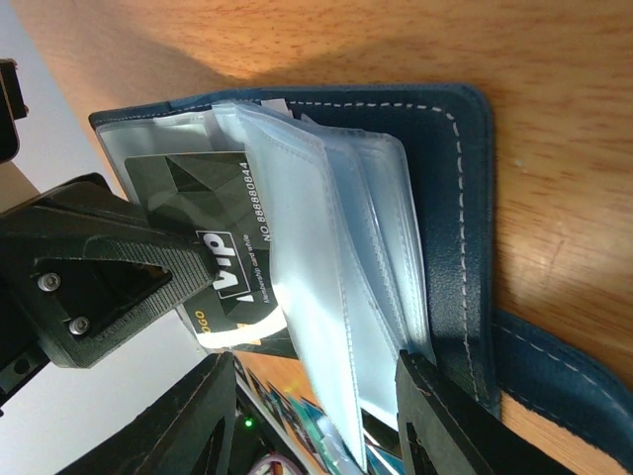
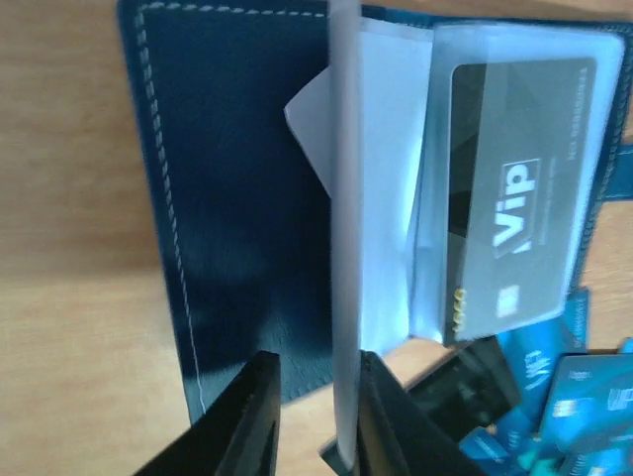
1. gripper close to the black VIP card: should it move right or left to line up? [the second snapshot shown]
right
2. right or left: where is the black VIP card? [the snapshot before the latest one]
left
